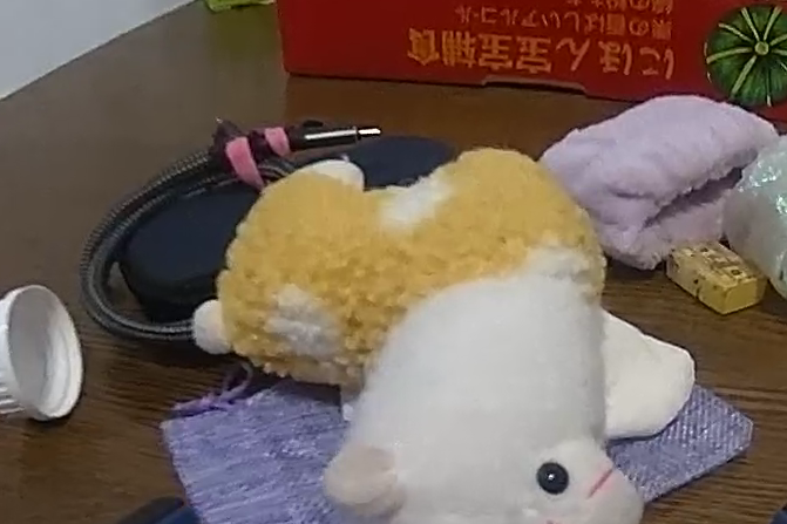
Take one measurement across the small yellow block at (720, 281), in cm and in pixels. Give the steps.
Physical size ≈ 3.4 cm
Edges: (677, 247), (754, 307)
Apparent size = √((754 - 677)² + (307 - 247)²) = 98 px
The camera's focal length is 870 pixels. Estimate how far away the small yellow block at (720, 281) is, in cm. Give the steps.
Depth = focal length · physical size / apparent size = 870 · 3.4 / 98 = 30.2 cm
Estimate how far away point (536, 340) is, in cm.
18.3
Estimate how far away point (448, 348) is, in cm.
18.3
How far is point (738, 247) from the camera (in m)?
0.30
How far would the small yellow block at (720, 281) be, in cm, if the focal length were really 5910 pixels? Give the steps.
Depth = focal length · physical size / apparent size = 5910 · 3.4 / 98 = 205.0 cm
